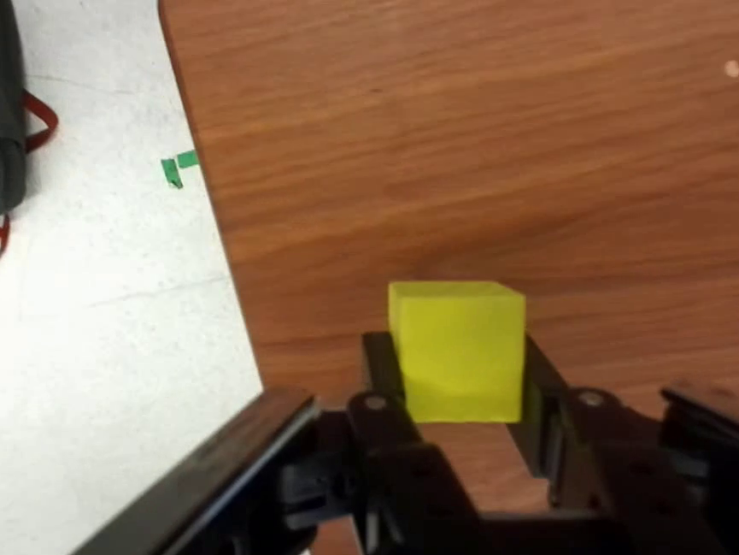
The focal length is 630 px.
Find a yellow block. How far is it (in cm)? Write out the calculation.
Pixel: (457, 319)
Endpoints: (396, 351), (524, 351)
Apparent span = 524 - 396 = 128 px
Actual span ≈ 3.1 cm
Depth = focal length · actual span / apparent span = 630 · 3.1 / 128 = 15.3 cm
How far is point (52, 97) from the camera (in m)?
1.05
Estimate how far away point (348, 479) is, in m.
0.12
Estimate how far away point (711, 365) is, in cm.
25.4
